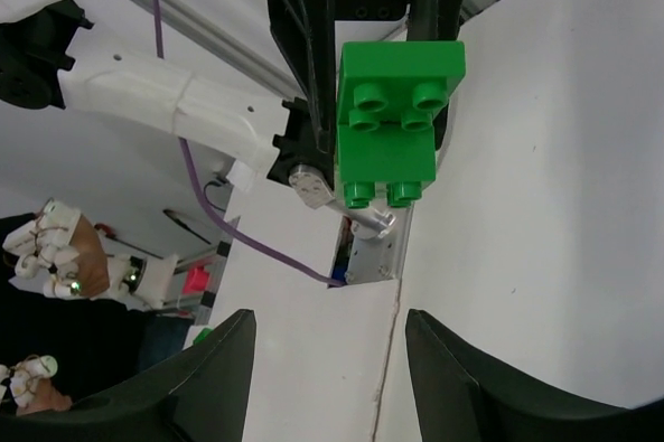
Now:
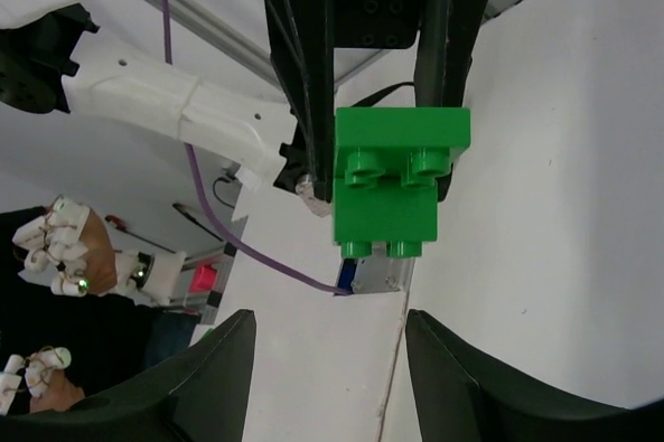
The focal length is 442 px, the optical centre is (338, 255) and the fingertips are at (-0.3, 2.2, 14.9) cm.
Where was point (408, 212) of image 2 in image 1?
[407, 153]
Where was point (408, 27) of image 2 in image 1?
[398, 1]
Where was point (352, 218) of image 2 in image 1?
[355, 162]
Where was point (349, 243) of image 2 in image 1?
[354, 185]
